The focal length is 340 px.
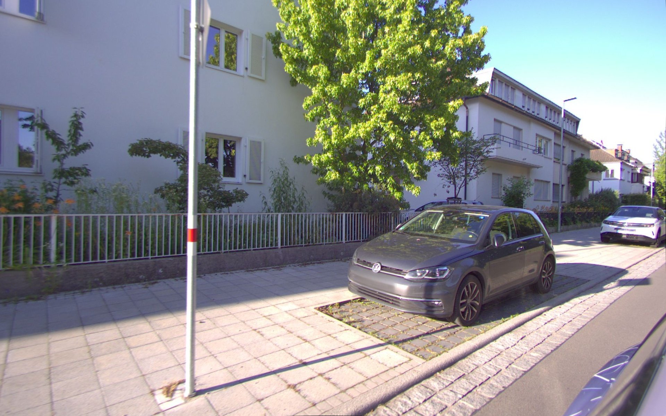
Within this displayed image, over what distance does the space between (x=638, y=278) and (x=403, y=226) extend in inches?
224

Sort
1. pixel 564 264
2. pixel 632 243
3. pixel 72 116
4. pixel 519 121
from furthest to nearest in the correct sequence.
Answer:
pixel 519 121 → pixel 632 243 → pixel 564 264 → pixel 72 116

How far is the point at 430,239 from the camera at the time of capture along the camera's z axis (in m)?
4.81

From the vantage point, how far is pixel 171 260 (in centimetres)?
594

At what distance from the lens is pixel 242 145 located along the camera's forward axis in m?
9.67

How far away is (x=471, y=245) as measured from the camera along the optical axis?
14.7ft

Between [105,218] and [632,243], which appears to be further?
[632,243]

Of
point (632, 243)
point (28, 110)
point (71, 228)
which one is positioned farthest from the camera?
point (632, 243)

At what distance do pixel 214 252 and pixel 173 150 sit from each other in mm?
2315

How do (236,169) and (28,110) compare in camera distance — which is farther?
(236,169)

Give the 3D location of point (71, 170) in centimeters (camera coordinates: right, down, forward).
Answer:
(-486, -61, 650)

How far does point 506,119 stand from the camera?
68.4 feet

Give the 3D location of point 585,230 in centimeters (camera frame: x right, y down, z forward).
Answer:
(1437, 142, 1926)

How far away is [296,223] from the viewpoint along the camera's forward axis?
8.35m

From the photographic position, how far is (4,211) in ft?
16.7

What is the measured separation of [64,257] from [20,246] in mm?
553

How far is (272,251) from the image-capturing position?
7.26 m

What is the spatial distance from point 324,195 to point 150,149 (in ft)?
18.5

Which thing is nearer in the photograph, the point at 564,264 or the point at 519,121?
the point at 564,264

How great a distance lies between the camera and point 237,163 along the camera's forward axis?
9.80 metres

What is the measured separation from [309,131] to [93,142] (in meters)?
5.90

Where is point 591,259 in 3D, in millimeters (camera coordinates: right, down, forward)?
(7432, 1497, 9722)

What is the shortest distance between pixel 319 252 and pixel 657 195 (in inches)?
2130
